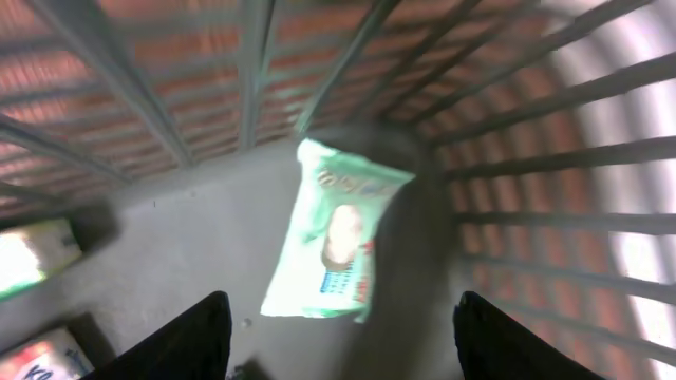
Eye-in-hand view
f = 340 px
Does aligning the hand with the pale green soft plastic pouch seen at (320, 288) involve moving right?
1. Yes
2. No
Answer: 2
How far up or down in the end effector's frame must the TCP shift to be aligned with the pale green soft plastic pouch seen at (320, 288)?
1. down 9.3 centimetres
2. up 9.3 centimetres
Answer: 1
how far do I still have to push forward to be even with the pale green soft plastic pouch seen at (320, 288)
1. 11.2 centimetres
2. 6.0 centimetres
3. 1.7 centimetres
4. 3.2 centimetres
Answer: 1
